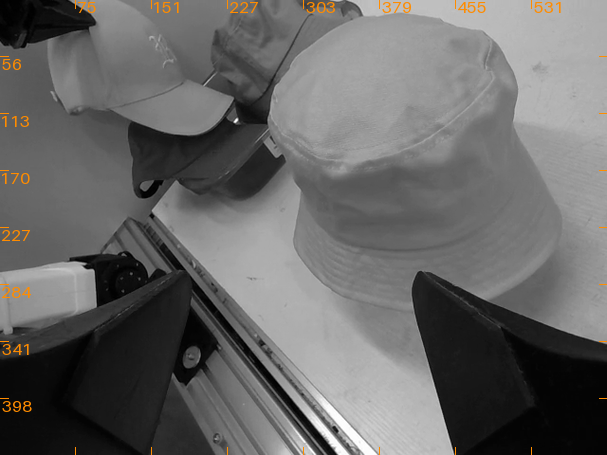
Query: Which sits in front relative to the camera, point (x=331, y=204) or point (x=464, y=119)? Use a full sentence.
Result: The nearer to the camera, of point (x=331, y=204) and point (x=464, y=119), is point (x=464, y=119).
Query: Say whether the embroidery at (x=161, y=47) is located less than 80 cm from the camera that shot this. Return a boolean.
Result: True
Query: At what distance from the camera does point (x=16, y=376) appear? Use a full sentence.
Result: The camera is separated from point (x=16, y=376) by 6.0 cm.
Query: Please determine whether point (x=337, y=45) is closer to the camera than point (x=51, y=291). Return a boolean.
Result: True
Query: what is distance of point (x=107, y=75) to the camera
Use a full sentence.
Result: From the viewpoint of this photo, point (x=107, y=75) is 47.1 cm away.
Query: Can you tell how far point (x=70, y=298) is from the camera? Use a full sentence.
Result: Seen from the camera, point (x=70, y=298) lies at a depth of 40.4 cm.
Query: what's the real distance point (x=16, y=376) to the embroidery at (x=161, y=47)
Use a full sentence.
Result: The estimated distance from the embroidery at (x=161, y=47) to point (x=16, y=376) is 55.1 cm.
